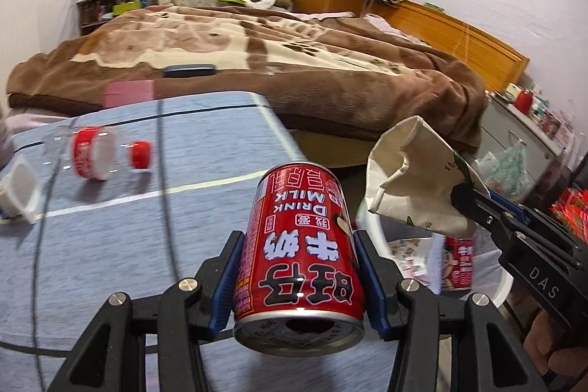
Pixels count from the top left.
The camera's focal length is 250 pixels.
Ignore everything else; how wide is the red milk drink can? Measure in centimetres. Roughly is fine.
about 4 centimetres

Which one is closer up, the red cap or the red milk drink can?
the red milk drink can

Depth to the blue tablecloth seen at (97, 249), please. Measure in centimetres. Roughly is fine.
about 17 centimetres

